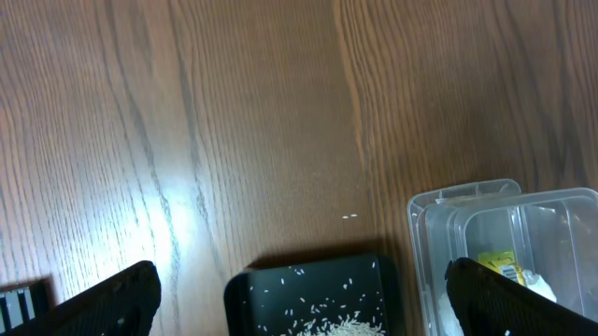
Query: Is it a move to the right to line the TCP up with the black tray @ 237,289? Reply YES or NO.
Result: NO.
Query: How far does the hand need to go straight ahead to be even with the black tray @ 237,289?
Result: 0.184 m.
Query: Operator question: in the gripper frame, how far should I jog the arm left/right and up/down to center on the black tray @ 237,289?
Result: 0.074 m to the left / 0.211 m down.
